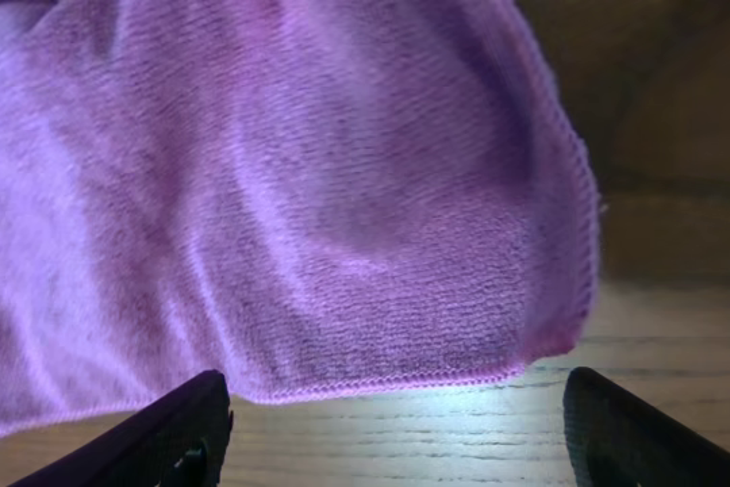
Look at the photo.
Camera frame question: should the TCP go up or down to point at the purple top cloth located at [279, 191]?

Move up in the image.

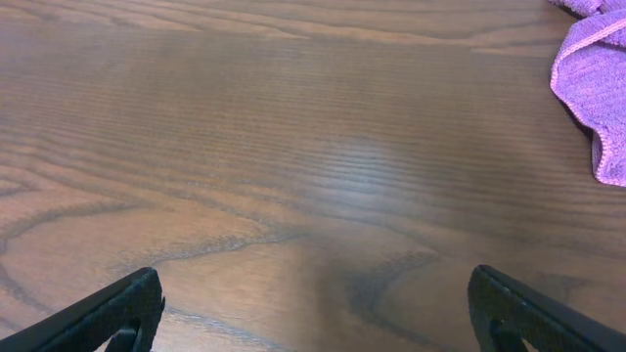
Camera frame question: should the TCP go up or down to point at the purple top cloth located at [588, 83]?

Move up in the image.

